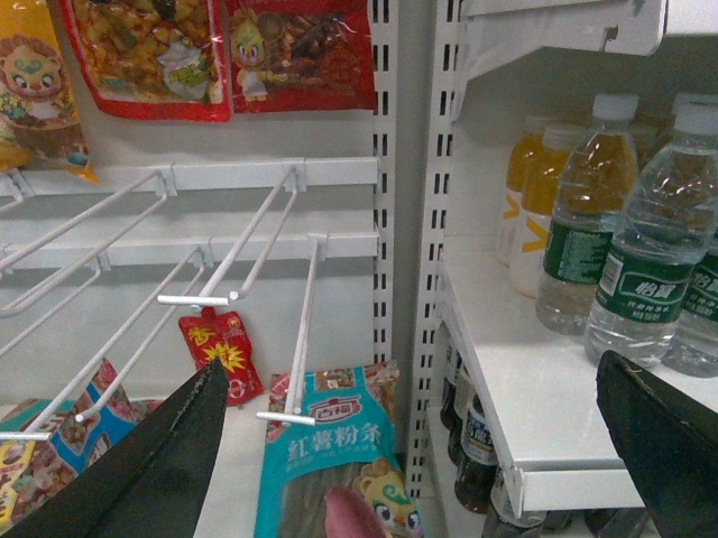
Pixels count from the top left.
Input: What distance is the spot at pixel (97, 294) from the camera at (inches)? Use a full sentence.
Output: The camera sees the spot at pixel (97, 294) at a depth of 23.9 inches.
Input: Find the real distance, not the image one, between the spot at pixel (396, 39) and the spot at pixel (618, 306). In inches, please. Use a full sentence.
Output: The estimated distance from the spot at pixel (618, 306) to the spot at pixel (396, 39) is 13.9 inches.
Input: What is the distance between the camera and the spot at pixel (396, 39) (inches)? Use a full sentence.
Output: Seen from the camera, the spot at pixel (396, 39) lies at a depth of 19.2 inches.
